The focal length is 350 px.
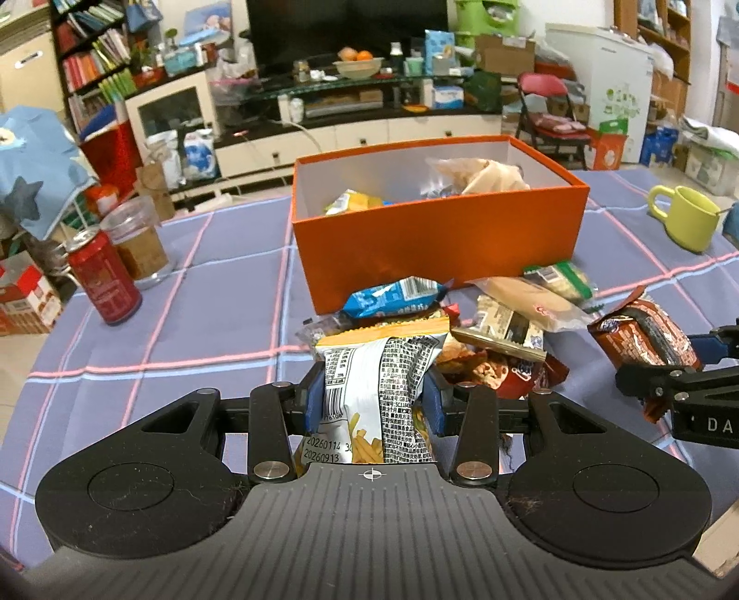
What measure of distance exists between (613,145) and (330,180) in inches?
72.63

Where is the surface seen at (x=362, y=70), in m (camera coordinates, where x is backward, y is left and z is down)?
(-1.354, 0.067, -0.995)

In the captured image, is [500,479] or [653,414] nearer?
[500,479]

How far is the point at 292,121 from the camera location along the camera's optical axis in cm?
141.6

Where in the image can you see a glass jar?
(139,244)

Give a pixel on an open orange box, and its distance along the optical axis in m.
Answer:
[434,249], 0.299 m

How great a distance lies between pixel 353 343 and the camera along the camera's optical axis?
0.478 ft

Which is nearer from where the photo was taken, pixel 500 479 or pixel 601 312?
pixel 500 479

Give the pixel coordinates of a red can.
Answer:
(104, 281)

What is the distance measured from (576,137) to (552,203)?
130.0 centimetres

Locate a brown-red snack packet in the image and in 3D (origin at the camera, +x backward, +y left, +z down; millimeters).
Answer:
(642, 341), at (-154, -153, 31)

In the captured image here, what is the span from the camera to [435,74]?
1.371 m

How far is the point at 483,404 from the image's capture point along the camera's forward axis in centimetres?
8.9

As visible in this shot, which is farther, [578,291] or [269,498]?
[578,291]

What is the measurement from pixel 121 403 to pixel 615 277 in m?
0.542

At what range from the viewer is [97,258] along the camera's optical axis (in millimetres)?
292

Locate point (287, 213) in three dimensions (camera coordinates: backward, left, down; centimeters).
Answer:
(-49.5, 13.4, -11.2)

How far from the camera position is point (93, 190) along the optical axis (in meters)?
1.214

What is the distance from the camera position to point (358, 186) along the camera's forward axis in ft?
1.373

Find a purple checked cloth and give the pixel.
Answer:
[208, 322]

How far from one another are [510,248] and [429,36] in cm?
149.9

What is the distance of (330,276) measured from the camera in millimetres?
302

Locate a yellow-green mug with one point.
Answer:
(688,216)
